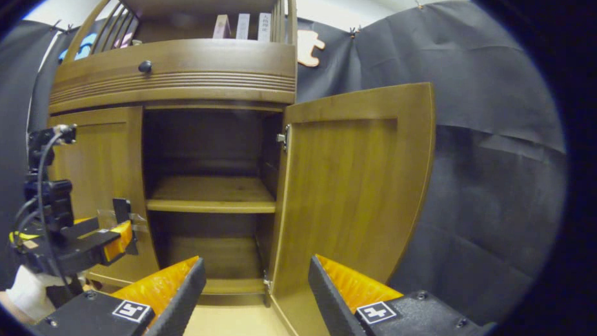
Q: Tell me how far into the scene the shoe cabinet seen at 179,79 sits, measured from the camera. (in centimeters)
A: 28.5 cm
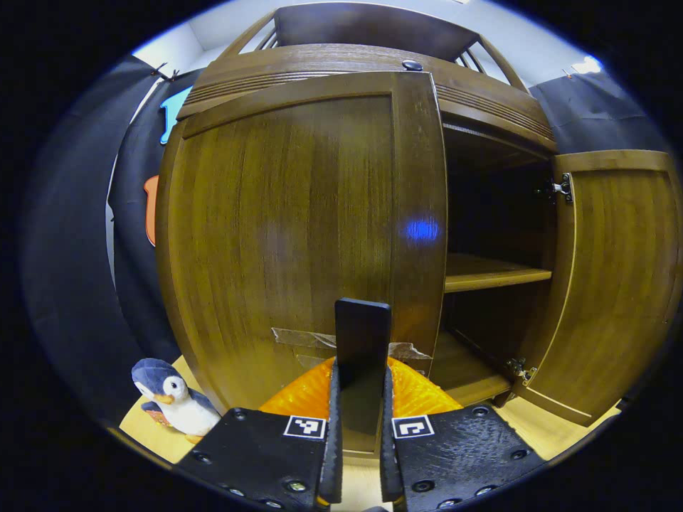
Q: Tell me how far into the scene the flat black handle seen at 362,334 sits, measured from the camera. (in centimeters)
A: 10.8 cm
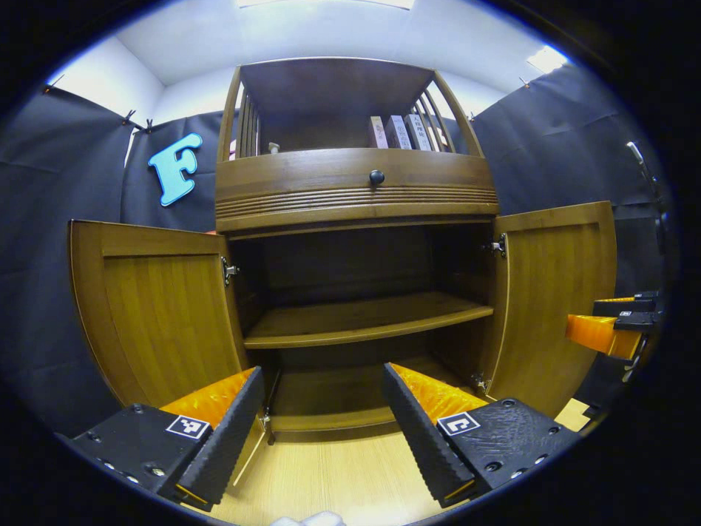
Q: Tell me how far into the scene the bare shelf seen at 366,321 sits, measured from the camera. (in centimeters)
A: 46.4 cm
